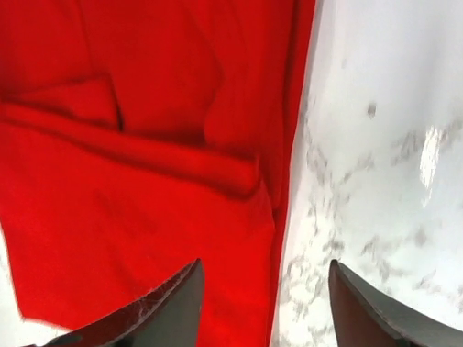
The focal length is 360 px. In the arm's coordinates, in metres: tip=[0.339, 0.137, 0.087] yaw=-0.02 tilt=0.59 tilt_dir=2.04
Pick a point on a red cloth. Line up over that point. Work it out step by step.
Red cloth: pixel (137, 119)
Going straight down, the gripper lands at: (303, 212)
Error right in the image: about -0.094 m
Error up in the image: about 0.055 m
Image right, in the arm's axes = (cos(yaw), sin(yaw)) = (cos(-0.02), sin(-0.02)) = (1.000, -0.020)
Image up, in the arm's axes = (-sin(yaw), cos(yaw)) = (0.020, 1.000)
Move = error right * image right + error up * image up = -0.094 * (1.000, -0.020) + 0.055 * (0.020, 1.000) = (-0.093, 0.057) m
Target = tip + move = (0.339, 0.137) + (-0.093, 0.057) = (0.246, 0.194) m
Distance to move = sqrt((-0.093)^2 + 0.057^2) = 0.109 m
Already lined up (within 0.02 m)? 0.109 >= 0.02, so no
